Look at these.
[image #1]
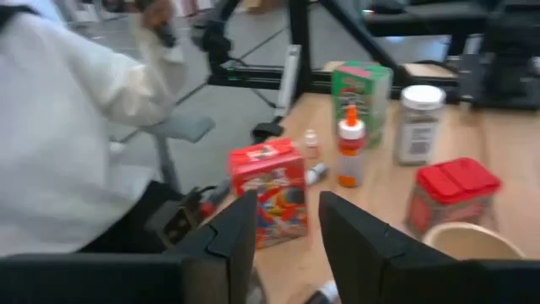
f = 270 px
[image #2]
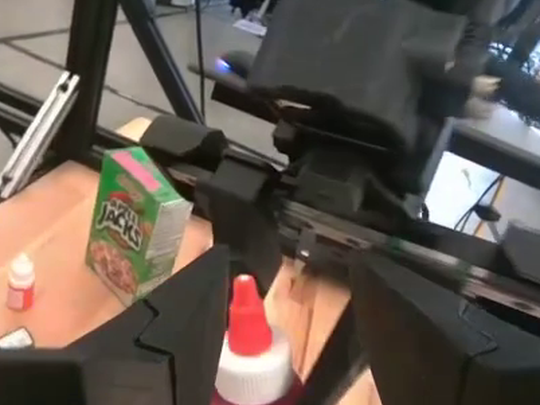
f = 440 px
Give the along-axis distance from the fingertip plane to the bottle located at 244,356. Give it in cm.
1.9 cm
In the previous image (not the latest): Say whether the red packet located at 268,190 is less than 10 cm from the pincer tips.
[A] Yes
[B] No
[B] No
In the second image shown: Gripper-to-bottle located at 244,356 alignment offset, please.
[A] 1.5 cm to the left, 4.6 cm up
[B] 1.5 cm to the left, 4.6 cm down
[B] 1.5 cm to the left, 4.6 cm down
